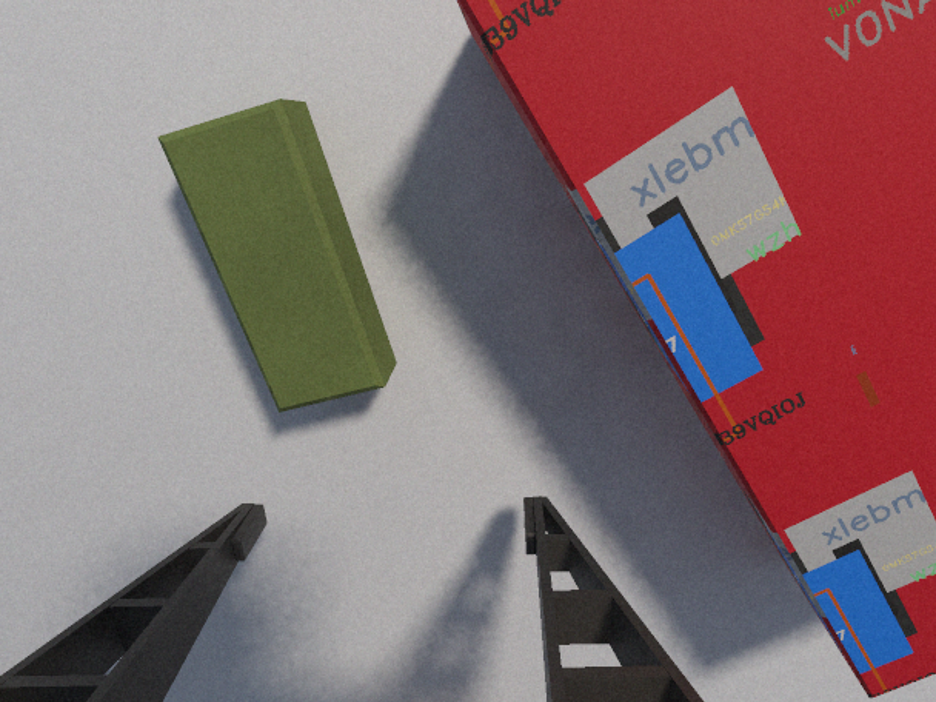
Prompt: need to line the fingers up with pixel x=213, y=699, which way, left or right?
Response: Left.

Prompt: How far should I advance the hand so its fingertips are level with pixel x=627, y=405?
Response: 0.5 in.

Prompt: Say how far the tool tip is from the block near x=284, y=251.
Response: 2.5 in.

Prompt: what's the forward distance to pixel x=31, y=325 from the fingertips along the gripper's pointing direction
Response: 0.5 in.

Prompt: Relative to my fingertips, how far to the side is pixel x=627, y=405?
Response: Right 2.2 in.

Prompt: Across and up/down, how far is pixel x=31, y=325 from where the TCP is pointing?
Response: Left 3.3 in, up 1.6 in.

